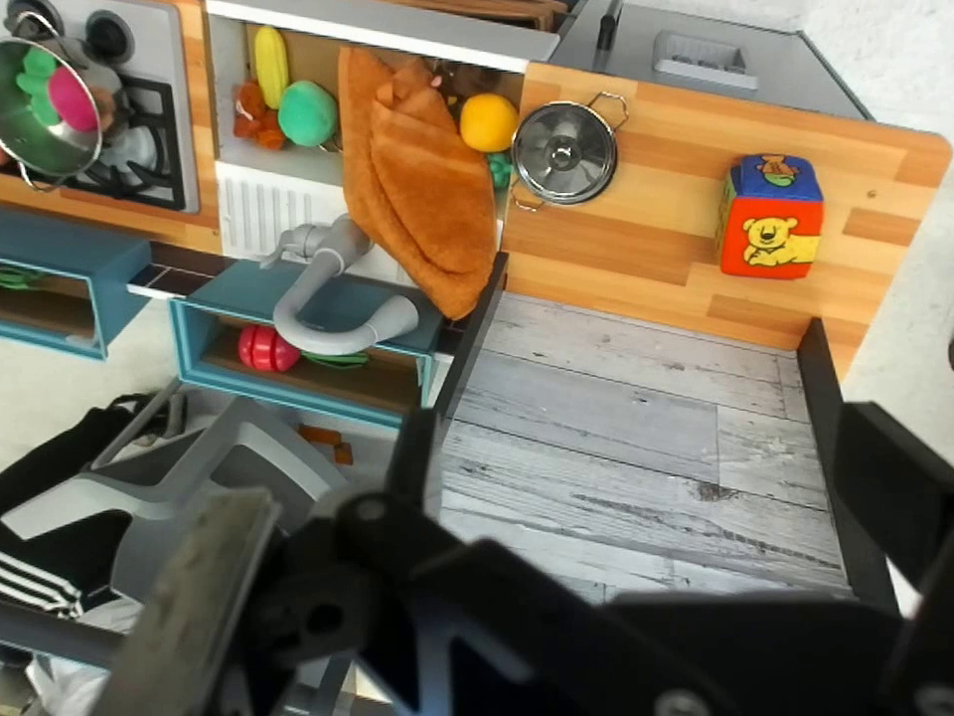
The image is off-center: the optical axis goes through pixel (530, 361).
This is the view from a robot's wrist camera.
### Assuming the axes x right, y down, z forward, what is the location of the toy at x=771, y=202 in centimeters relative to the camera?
(22.3, -14.3, 66.2)

